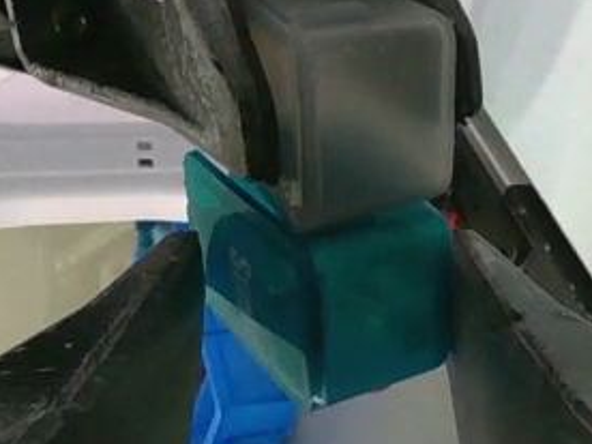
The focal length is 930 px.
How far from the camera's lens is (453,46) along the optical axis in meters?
0.12

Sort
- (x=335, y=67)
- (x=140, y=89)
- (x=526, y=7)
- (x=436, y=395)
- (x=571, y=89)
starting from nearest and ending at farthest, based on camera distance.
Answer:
1. (x=335, y=67)
2. (x=140, y=89)
3. (x=571, y=89)
4. (x=526, y=7)
5. (x=436, y=395)

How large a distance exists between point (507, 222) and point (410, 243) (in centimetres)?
44.7

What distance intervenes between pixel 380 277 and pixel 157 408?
33 mm

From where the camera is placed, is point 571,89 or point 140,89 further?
point 571,89

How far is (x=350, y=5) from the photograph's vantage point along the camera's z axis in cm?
11.4

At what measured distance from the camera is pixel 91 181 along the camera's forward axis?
51.6 centimetres

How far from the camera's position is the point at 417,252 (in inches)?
4.89

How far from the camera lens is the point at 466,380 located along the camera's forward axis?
0.13 metres

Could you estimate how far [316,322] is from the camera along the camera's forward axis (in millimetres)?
124

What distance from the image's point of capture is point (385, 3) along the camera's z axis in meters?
0.12

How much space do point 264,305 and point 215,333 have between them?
770 mm

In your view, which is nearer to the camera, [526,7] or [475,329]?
[475,329]

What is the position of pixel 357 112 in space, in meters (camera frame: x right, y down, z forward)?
(0.008, -0.014, 0.114)

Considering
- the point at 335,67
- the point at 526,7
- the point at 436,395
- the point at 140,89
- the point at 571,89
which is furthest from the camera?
the point at 436,395

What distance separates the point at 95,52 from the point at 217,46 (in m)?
0.06

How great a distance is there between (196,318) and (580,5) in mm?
419

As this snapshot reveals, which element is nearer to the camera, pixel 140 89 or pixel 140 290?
pixel 140 290

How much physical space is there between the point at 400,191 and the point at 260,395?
0.77 metres

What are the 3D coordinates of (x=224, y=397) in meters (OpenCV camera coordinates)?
(-0.064, 0.157, 0.856)

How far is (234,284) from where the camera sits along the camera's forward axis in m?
0.14

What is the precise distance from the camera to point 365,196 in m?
0.12

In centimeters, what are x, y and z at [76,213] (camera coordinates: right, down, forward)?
(-12.2, -0.6, 52.2)
